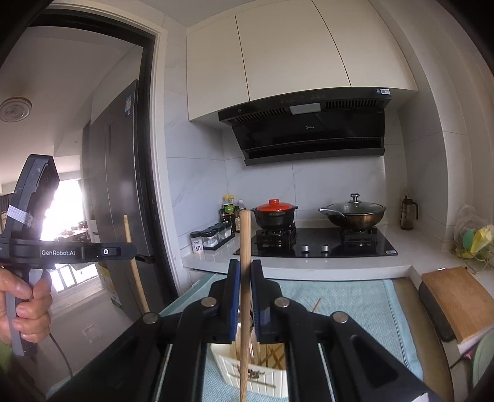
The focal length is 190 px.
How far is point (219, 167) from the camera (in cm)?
128.0
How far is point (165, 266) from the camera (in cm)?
88.7
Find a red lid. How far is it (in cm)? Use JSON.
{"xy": [275, 205], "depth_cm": 96.7}
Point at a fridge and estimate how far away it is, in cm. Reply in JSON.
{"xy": [114, 158], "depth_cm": 96.3}
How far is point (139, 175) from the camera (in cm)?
84.4
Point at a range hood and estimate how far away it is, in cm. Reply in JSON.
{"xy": [332, 121], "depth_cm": 85.1}
